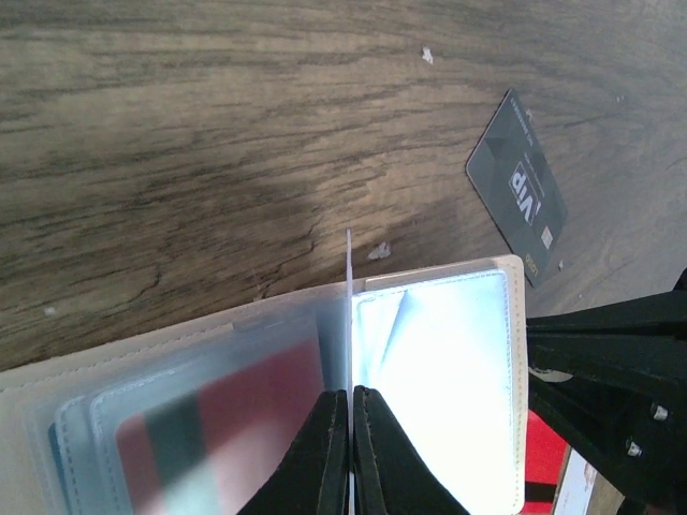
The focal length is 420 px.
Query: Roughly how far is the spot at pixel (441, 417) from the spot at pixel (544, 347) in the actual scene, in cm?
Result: 5 cm.
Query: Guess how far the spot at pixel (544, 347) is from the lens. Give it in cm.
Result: 15 cm.
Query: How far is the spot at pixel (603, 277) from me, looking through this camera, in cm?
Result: 28 cm.
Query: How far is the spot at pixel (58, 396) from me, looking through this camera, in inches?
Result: 3 in.
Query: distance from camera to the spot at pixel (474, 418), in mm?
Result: 150 mm.
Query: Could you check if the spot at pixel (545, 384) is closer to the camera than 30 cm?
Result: Yes.
